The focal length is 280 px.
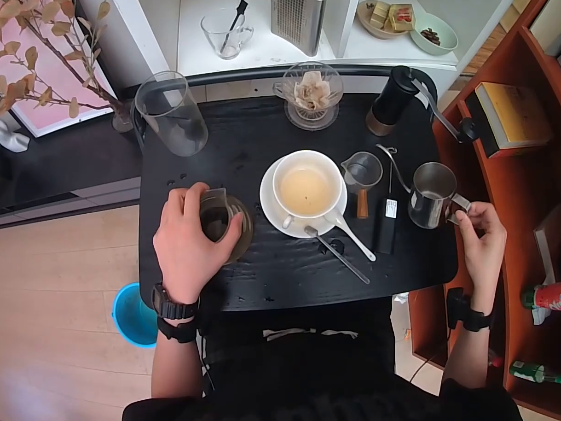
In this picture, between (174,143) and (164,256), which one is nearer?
(164,256)

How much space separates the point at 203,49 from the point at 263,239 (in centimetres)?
42.5

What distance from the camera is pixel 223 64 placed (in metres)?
0.520

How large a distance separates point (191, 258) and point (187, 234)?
0.029 meters

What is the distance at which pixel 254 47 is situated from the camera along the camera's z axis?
0.530 metres

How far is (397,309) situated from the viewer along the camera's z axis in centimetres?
112.2

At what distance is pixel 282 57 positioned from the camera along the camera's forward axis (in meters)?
0.527

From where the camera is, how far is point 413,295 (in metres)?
1.115

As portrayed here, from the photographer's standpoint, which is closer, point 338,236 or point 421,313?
point 338,236

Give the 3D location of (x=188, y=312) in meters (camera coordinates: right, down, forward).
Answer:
(-0.114, 0.131, 0.330)

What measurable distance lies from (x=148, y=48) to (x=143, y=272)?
39.9 centimetres

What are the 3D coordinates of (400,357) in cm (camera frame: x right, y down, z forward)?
(54.2, 65.6, 105.3)

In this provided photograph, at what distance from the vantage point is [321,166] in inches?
16.54

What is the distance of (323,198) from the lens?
0.460 m

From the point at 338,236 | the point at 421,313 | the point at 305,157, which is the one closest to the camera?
the point at 305,157

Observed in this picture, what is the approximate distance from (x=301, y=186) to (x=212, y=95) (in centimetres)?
60.9

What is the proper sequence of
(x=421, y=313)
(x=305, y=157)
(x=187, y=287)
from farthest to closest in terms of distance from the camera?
(x=421, y=313) > (x=305, y=157) > (x=187, y=287)

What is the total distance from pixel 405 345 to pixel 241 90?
1242 millimetres

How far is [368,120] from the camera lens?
50.8 cm

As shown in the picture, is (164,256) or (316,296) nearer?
(164,256)

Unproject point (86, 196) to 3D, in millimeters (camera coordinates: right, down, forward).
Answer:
(-824, -49, 999)

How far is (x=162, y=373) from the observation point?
33.8 cm

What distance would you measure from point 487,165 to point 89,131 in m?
1.295
